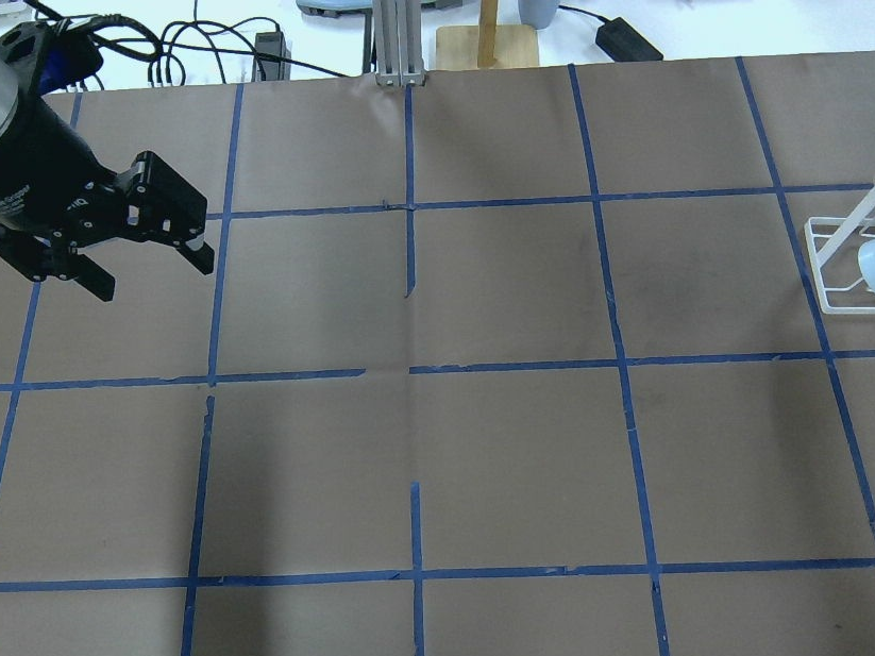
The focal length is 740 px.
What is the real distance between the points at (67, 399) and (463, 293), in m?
0.498
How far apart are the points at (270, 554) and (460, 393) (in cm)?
28.0
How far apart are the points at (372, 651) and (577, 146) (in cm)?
69.7
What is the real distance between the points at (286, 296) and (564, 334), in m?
0.347
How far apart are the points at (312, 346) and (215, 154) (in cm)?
34.0
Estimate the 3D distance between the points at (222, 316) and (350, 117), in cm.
35.0
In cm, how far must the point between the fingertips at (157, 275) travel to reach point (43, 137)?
15.5
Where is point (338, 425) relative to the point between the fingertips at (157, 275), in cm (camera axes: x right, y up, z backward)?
11.6, -13.3, -29.2
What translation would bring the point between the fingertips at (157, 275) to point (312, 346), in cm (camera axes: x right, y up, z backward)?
8.1, -3.8, -33.2
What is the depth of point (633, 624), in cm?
75.3
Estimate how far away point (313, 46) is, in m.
1.223
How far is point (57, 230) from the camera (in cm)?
49.1
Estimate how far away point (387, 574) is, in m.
0.787
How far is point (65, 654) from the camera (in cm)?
77.1
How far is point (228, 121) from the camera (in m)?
1.058
